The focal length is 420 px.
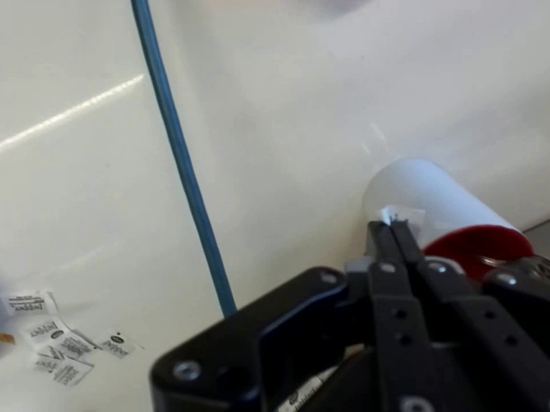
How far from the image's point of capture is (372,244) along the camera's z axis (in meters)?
0.147

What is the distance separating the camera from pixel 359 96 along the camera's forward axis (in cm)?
29.7

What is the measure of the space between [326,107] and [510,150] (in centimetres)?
15.9

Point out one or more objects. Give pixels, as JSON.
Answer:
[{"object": "white sachet", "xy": [412, 216]}]

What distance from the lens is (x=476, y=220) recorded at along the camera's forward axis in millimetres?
234

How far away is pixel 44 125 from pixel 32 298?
0.158 metres

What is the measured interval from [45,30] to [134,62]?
5.1cm

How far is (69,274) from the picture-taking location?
35.9 centimetres

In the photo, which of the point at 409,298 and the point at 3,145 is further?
the point at 3,145

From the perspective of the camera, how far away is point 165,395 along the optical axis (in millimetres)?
81

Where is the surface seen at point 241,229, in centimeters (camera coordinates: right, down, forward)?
(-2.7, 1.9, 35.0)

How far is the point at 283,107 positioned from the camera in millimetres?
298

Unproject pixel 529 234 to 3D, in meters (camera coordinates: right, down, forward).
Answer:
(0.235, 0.026, 0.371)

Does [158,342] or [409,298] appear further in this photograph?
[158,342]

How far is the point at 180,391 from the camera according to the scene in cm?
8.2

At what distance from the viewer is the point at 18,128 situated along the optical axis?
0.967 ft

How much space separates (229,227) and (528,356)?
0.283 meters

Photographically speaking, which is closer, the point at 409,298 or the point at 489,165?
the point at 409,298
